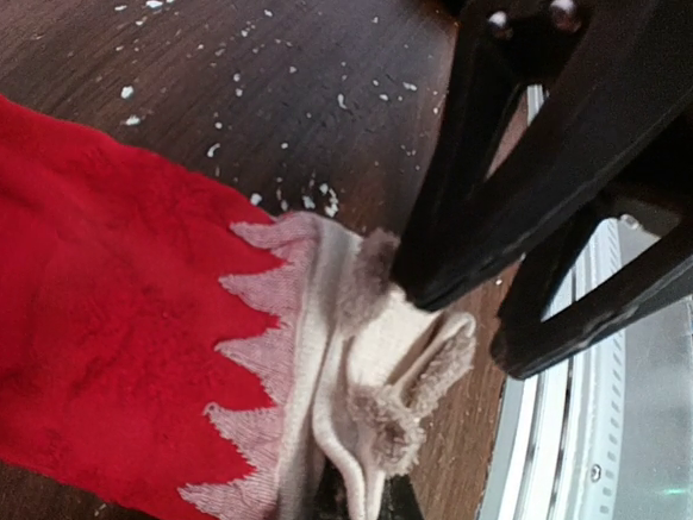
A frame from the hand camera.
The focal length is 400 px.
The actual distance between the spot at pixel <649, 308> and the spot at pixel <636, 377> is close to 23.1 centimetres.
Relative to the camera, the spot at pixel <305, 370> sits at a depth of 8.1 centimetres.
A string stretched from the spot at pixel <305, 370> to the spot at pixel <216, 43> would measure 10.4 centimetres.
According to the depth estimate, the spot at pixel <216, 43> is 11.3 centimetres from the camera.
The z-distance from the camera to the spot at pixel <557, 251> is 9.8 centimetres.
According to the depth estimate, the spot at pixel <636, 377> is 23.5 centimetres from the camera.
